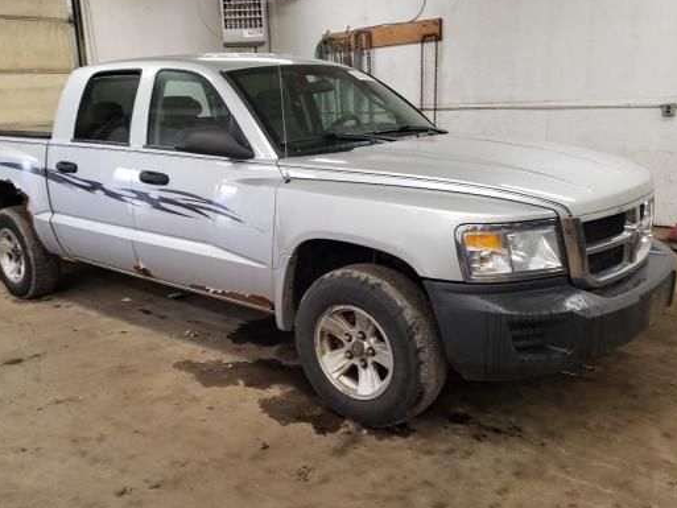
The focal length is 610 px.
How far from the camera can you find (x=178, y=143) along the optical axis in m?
3.40

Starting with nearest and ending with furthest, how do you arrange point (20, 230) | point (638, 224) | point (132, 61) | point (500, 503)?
1. point (500, 503)
2. point (638, 224)
3. point (132, 61)
4. point (20, 230)

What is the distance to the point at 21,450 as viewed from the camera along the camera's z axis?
2717mm

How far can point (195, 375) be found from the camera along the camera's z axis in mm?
3444

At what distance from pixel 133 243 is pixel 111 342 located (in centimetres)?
71

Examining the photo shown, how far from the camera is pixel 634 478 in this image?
2.49 meters

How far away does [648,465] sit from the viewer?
2.57 m

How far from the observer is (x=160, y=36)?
8941 mm

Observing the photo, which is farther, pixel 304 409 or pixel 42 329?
pixel 42 329

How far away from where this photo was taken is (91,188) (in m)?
3.88

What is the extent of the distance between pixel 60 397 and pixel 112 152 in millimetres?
1495

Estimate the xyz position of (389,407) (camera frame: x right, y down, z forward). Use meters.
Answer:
(0.23, 0.68, 2.73)

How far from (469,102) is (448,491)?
20.5 feet

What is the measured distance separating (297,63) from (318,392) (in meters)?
1.98

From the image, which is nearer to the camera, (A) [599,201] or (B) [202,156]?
(A) [599,201]

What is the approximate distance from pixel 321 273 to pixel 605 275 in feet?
4.33

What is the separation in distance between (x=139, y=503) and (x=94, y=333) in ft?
6.57

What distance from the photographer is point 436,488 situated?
2427 millimetres

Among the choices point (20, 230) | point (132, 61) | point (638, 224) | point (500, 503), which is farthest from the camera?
point (20, 230)

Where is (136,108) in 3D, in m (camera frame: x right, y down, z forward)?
(-1.22, -0.88, 3.66)

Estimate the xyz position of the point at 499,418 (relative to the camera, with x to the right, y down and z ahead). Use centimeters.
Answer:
(76, 79, 295)

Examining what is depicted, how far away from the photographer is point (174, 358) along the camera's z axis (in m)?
3.67

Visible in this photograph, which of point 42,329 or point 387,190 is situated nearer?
point 387,190
